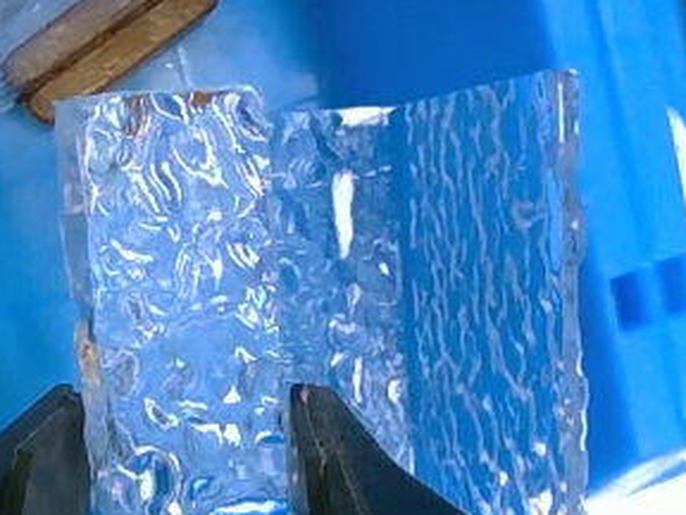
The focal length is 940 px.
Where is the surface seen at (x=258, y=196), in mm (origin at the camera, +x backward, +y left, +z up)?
(-141, 13, 9)

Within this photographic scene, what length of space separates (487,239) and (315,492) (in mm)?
62

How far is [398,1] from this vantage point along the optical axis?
8.79 inches

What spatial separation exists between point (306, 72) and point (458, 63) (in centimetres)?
7.5

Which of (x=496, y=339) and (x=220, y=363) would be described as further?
(x=496, y=339)

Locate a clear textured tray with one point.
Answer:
(191,232)

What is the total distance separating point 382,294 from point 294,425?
0.050 meters

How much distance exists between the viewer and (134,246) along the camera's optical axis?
13.4cm

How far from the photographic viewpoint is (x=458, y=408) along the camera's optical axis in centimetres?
16.9

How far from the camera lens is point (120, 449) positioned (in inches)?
5.21

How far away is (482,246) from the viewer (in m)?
0.162

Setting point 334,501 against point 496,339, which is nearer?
point 334,501

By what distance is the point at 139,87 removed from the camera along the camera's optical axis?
0.256 meters

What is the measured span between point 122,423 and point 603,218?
9.8 centimetres

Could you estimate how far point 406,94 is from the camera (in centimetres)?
23.4

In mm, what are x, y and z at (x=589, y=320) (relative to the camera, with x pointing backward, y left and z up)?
(-185, -47, -12)

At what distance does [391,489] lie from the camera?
3.89 inches

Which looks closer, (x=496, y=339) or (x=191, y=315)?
(x=191, y=315)
